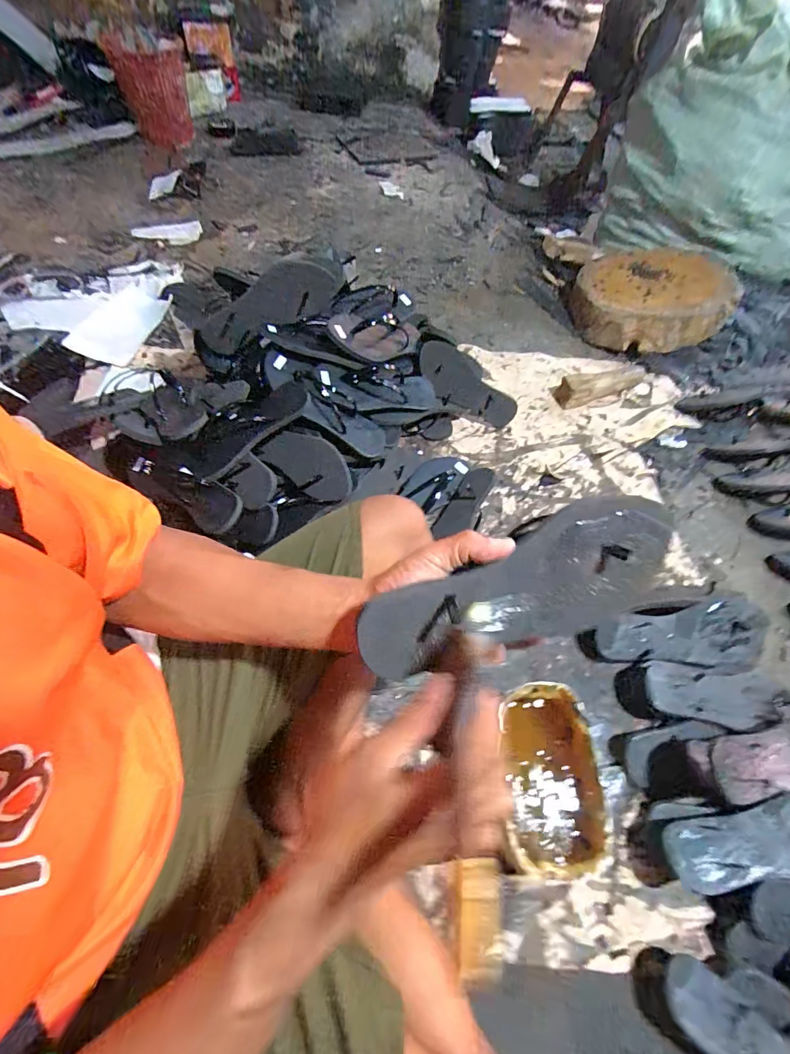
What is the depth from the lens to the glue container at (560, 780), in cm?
53.9
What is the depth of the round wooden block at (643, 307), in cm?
110.1
